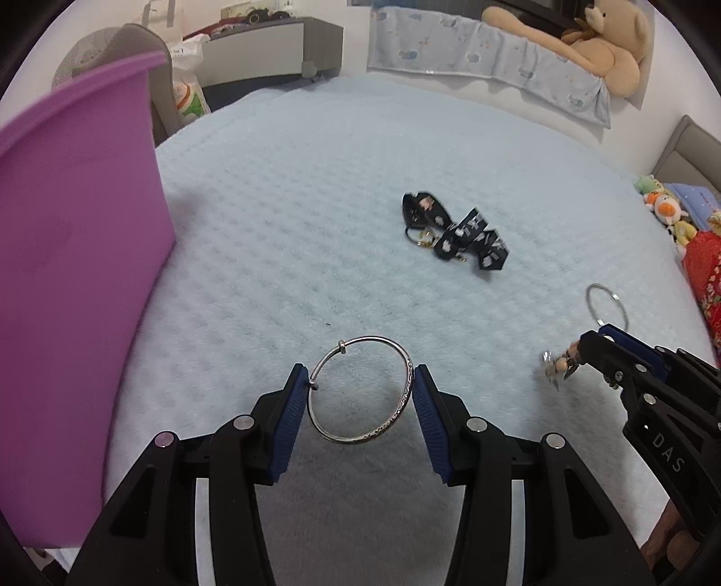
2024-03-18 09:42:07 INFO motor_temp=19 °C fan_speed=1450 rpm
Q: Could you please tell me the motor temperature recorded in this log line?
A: The recorded motor temperature is 19 °C.
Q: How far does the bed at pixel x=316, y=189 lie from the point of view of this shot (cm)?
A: 28.4
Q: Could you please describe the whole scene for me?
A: A black gripper with blue pads is holding a silver bangle over a pale blue quilted surface, with another black gripper marked DAS at the right. A black patterned bow and another metal ring lie on the surface, and a large purple container stands at the left. Soft toys can be seen in the background and along the right side.
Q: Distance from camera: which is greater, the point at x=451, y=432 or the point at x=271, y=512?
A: point at x=271, y=512
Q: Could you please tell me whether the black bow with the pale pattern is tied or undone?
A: It is tied.
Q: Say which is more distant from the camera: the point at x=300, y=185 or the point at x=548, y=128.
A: point at x=548, y=128
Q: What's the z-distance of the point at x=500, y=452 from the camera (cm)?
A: 6.0
